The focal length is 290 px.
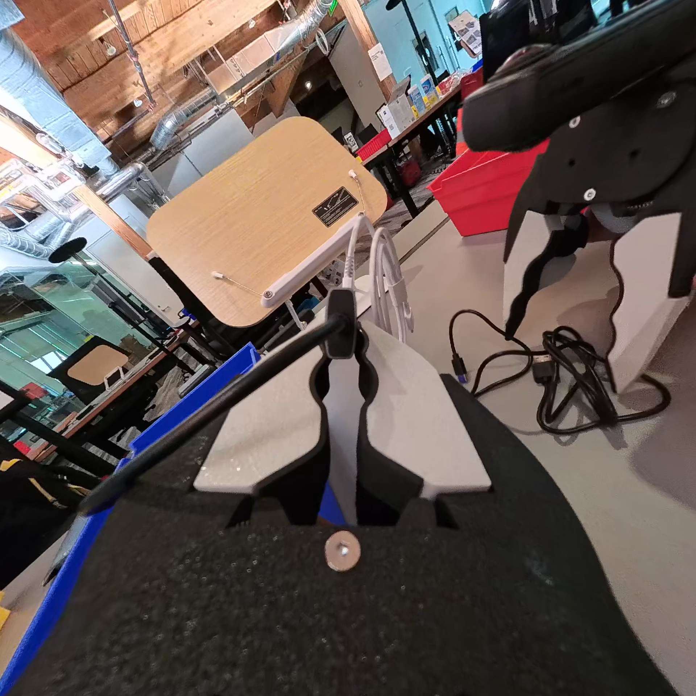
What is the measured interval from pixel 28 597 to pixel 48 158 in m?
4.853

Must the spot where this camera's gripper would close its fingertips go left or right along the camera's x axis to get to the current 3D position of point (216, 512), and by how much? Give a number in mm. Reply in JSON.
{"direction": "left", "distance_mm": 25}

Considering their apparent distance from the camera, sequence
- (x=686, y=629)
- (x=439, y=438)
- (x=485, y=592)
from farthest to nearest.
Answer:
(x=686, y=629) → (x=439, y=438) → (x=485, y=592)

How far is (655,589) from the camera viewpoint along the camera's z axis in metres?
0.124

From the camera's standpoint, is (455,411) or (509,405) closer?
(455,411)

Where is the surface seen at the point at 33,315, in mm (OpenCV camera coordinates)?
(-5318, -542, 4933)

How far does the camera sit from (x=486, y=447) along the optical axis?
71 mm

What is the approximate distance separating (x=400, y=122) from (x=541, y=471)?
3.041 metres

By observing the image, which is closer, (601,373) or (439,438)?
(439,438)

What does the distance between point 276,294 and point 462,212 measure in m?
0.317

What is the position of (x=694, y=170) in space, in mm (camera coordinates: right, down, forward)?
(155, -79, 131)

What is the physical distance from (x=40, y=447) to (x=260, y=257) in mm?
2836

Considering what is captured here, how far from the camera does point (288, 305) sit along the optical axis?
48.0 cm

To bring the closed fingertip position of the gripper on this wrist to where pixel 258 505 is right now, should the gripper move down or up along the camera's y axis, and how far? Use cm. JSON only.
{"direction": "down", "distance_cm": 4.2}

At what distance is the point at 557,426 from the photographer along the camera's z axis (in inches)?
7.64

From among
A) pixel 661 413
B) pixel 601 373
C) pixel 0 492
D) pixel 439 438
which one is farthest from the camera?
pixel 0 492

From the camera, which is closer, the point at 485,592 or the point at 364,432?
the point at 485,592

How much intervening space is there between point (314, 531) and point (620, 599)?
0.166 m

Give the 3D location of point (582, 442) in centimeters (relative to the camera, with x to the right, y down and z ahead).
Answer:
(14.4, 5.8, 18.0)

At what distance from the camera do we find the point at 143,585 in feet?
0.149

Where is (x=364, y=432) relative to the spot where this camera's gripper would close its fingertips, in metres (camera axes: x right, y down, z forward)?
(0.006, 0.032, -0.068)

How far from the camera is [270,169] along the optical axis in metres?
0.473

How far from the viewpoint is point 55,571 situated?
0.467 metres

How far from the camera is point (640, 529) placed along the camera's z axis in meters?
0.139

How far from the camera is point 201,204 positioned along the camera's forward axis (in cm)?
45.4

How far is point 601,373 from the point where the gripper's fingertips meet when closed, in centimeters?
18.9

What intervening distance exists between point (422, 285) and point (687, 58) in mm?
340
